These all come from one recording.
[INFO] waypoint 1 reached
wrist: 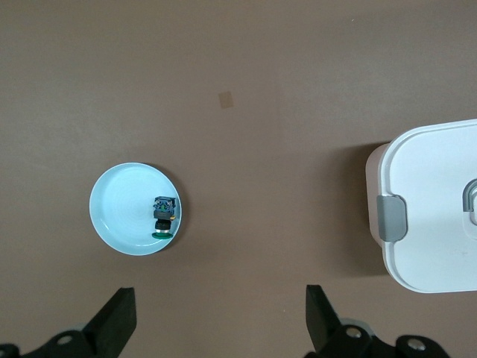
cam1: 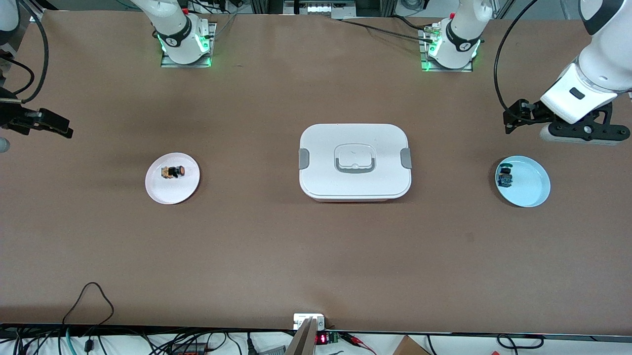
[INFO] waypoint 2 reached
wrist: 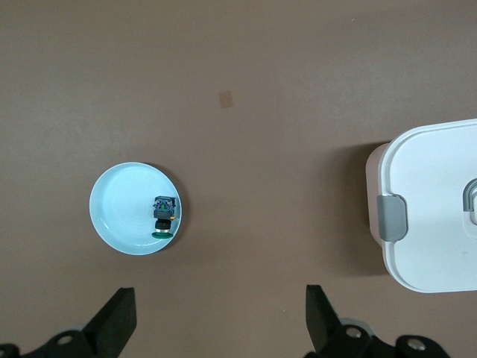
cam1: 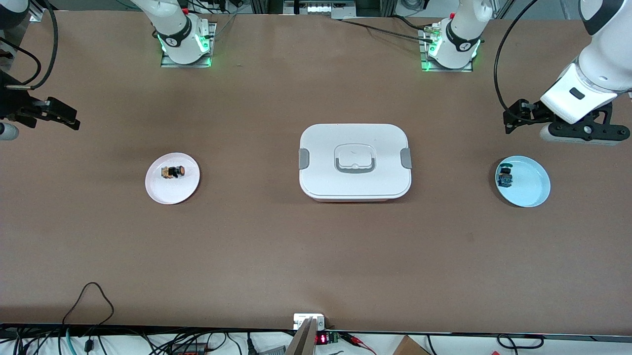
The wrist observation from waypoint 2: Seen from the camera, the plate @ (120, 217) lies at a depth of fifty-eight centimetres.
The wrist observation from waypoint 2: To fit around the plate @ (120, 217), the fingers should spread nineteen centimetres.
